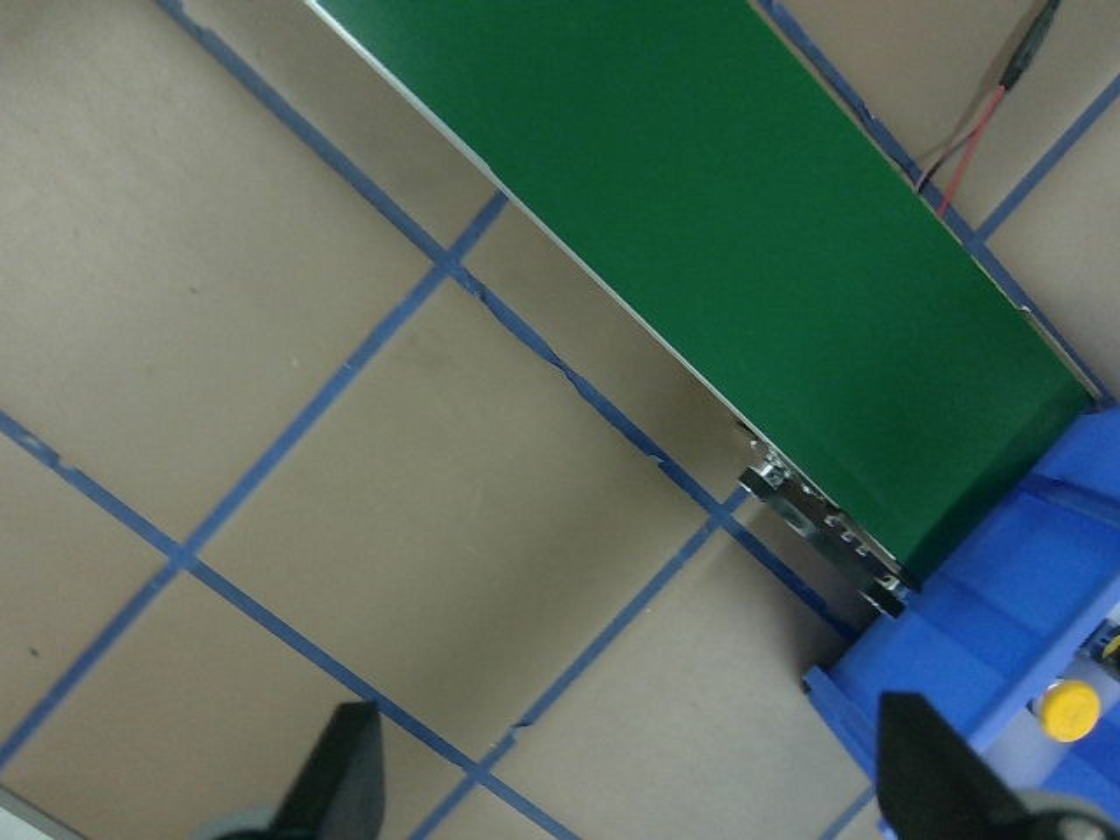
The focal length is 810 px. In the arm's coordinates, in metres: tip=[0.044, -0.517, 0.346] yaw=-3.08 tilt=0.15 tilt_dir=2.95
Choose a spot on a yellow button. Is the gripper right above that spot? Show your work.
Yellow button: at (1071, 704)
Where the gripper would land: (502, 433)
Error right in the picture: about 0.317 m
Error up in the picture: about -0.157 m
Picture right, in the arm's axes = (cos(yaw), sin(yaw)) = (cos(-3.08), sin(-3.08)) = (-0.998, -0.062)
Picture up, in the arm's axes = (-sin(yaw), cos(yaw)) = (0.062, -0.998)
Move = error right * picture right + error up * picture up = 0.317 * (-0.998, -0.062) + (-0.157) * (0.062, -0.998) = (-0.326, 0.137) m
Goal = tip + move = (0.044, -0.517) + (-0.326, 0.137) = (-0.282, -0.380) m
Distance to move = sqrt((-0.326)^2 + 0.137^2) = 0.354 m
Lined up (within 0.02 m)? 0.354 >= 0.02, so no
